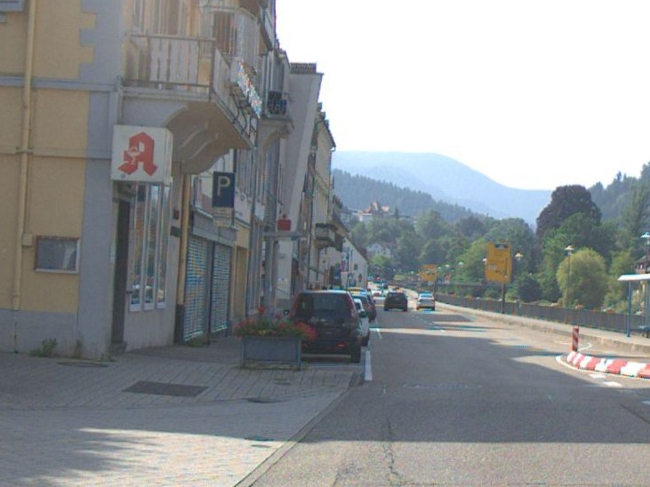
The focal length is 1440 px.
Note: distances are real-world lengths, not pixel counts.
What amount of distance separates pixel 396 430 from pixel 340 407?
2.90 m

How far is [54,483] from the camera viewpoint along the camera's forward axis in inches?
417

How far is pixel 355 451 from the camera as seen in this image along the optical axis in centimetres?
1276

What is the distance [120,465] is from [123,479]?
2.42ft

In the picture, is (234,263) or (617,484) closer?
(617,484)

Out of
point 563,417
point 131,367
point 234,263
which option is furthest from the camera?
point 234,263

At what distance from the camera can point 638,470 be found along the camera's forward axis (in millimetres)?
11510

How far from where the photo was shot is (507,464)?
467 inches

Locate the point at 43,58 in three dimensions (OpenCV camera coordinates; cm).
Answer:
(-433, -272, 2257)

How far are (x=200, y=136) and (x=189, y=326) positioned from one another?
5768 mm

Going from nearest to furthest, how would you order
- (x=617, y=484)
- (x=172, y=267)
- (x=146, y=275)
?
(x=617, y=484) < (x=146, y=275) < (x=172, y=267)

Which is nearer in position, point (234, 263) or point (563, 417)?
point (563, 417)

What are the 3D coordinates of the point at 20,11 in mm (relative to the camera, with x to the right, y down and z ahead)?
(-4644, -3396, 22487)

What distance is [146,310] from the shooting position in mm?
26232

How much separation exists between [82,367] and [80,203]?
288cm

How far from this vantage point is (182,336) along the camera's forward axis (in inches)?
1230

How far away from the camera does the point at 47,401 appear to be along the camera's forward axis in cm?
1637

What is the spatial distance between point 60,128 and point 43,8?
5.86 feet

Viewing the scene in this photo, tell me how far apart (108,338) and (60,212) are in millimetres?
1975

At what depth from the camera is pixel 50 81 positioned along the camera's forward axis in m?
22.5

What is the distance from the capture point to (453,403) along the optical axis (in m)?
17.9

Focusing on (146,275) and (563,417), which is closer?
(563,417)

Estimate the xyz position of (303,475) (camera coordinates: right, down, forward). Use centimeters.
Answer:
(-17, 176, 1139)
